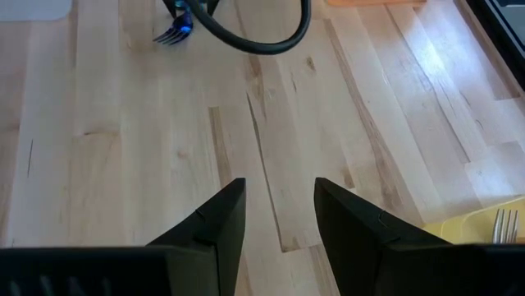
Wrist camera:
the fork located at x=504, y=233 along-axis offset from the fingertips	12.2 cm
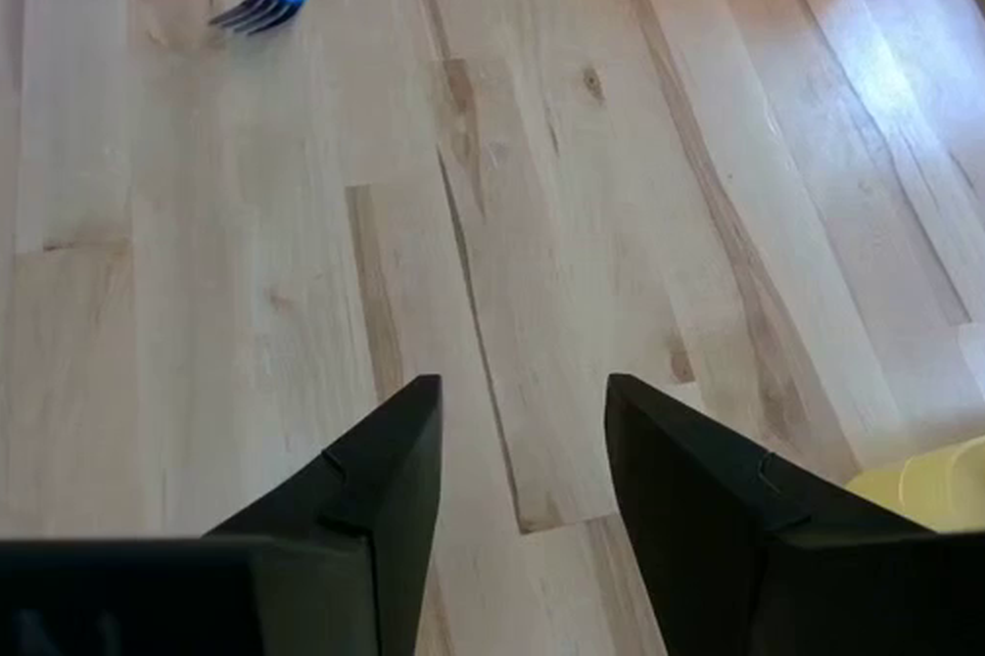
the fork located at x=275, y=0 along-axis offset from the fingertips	24.2 cm
